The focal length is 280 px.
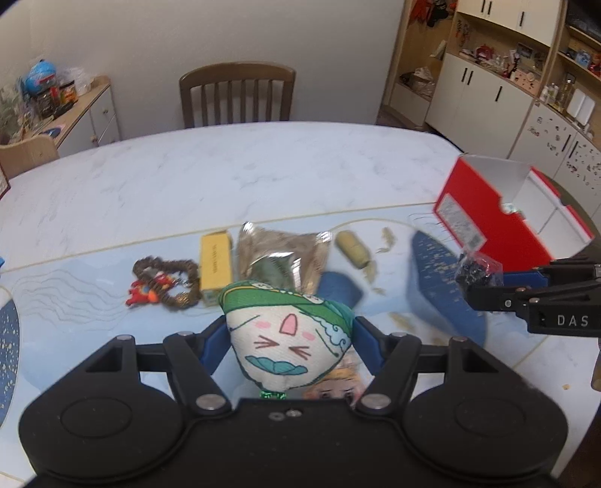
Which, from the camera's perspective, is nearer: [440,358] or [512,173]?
[440,358]

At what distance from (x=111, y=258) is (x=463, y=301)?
0.443 meters

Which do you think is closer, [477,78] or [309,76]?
[309,76]

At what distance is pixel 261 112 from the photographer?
42.40 inches

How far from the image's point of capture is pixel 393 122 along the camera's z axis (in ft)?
8.591

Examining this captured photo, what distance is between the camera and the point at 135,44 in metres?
0.710

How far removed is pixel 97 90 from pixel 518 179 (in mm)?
1302

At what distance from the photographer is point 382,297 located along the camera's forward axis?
0.987 ft

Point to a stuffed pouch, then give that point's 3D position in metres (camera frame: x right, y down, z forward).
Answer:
(287, 333), at (-0.004, 0.036, 0.127)

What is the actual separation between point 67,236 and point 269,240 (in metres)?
0.303

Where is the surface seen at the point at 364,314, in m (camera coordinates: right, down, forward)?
(0.073, 0.062, 0.284)

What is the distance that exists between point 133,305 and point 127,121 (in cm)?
108.7

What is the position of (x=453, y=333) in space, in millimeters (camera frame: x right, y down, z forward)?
(182, 88, 276)

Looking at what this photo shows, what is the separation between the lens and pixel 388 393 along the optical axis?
0.205 ft

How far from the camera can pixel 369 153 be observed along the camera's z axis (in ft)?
1.686

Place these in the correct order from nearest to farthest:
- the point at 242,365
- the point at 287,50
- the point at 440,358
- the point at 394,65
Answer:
the point at 440,358 → the point at 242,365 → the point at 287,50 → the point at 394,65

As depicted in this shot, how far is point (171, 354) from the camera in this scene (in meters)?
0.082

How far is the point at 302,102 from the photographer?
46.49 inches
